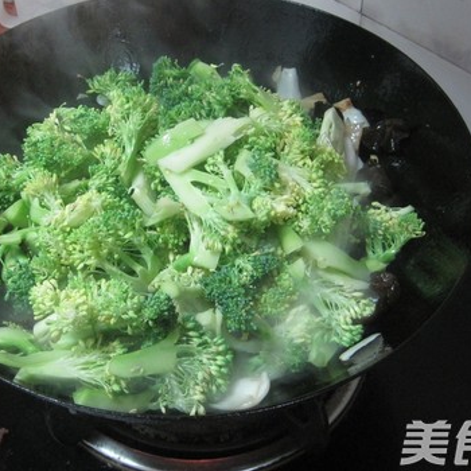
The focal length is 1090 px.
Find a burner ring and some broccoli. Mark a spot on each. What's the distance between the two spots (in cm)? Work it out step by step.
Burner ring: pixel (221, 462), depth ≈ 60.1 cm
Broccoli: pixel (174, 242), depth ≈ 59.3 cm
Gap in the image plane ≈ 12.3 cm
Depth gap = 60.1 - 59.3 = 0.8 cm
Distance = √(gap in the image plane² + depth gap²) = √(12.3² + 0.8²) = 12.3 cm
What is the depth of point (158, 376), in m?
0.546
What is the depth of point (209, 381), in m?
0.543
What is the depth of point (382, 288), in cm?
58.3
